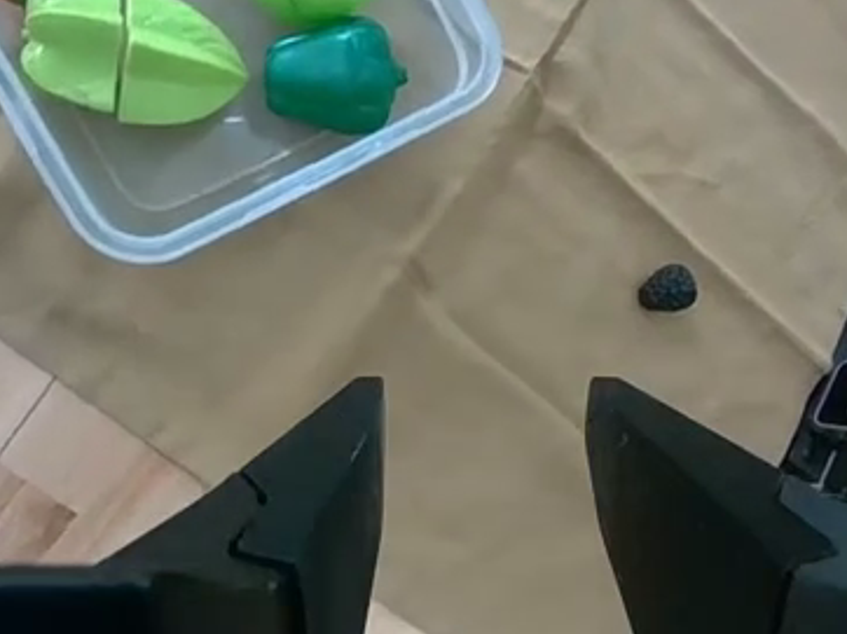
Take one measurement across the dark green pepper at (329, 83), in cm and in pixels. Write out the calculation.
True span ≈ 5.4 cm
Opposite edges: (267, 102), (395, 65)
Apparent span = sqrt((395 - 267)^2 + (102 - 65)^2) = 133 px
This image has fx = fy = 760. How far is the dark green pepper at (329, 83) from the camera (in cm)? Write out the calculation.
Distance from the camera = focal length * true span / apparent span = 760 * 5.4 / 133 = 30.9 cm
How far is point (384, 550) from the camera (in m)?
0.32
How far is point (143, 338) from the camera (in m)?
0.29
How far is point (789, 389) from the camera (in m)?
0.40
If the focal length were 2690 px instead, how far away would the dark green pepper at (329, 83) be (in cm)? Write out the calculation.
Distance from the camera = focal length * true span / apparent span = 2690 * 5.4 / 133 = 109.2 cm
